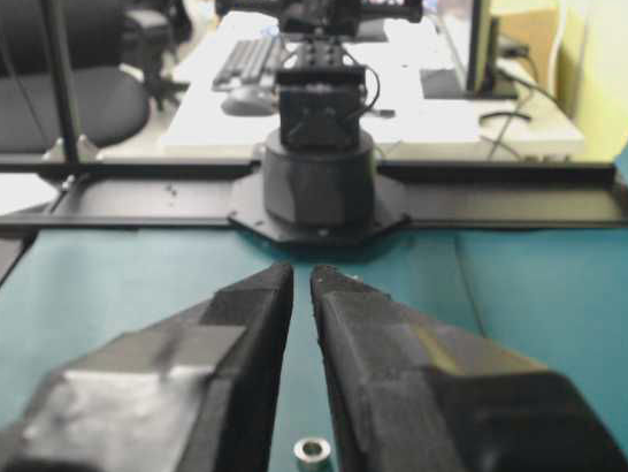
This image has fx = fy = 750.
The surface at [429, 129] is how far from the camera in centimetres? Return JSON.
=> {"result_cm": 100}
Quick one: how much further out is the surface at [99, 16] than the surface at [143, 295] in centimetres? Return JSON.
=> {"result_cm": 103}
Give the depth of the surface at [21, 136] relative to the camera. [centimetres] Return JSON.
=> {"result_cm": 141}
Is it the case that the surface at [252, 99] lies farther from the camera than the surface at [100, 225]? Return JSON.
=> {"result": true}
